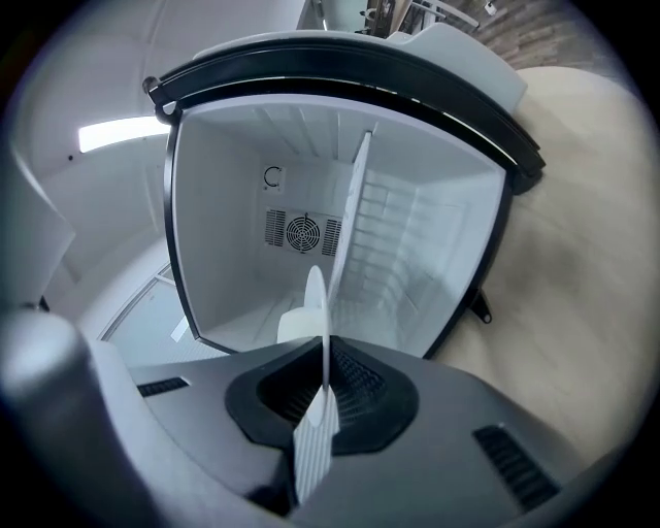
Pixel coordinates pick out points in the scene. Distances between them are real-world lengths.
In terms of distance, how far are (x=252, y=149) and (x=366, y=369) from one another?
1.274 ft

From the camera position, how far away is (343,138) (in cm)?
17.8

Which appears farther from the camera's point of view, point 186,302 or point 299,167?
point 299,167

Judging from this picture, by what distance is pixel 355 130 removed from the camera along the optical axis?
0.148 m

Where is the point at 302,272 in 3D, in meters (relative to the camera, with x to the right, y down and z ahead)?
(-0.074, 0.023, 0.412)

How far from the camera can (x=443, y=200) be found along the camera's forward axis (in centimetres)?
23.2

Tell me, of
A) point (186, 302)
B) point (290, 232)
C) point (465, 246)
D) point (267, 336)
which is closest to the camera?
point (465, 246)

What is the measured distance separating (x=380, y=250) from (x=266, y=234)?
28.8 centimetres

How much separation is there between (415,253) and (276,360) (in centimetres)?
33.3

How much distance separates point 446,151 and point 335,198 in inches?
9.43

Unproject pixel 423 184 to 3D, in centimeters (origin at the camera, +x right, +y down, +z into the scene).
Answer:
(20.2, -17.5, 29.0)

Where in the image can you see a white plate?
(320, 298)

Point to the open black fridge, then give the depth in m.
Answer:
(258, 195), 0.339 m

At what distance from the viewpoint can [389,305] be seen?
387 mm

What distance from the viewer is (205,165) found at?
6.91 inches

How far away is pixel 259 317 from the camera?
32.9 cm

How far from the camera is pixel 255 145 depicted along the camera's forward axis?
243mm

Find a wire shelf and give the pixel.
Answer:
(355, 207)

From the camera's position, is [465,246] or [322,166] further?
[322,166]

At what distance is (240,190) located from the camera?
0.286 metres
